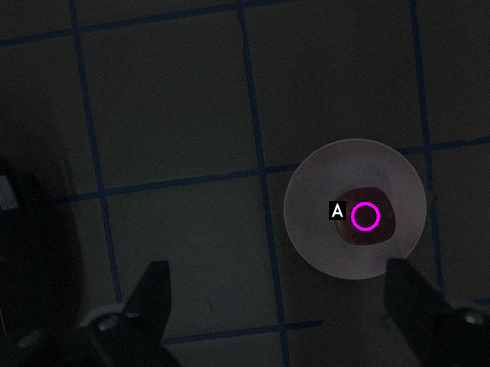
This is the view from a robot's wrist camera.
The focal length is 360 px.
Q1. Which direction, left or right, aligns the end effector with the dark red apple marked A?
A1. right

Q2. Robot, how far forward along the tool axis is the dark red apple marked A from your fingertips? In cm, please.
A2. 28.0 cm

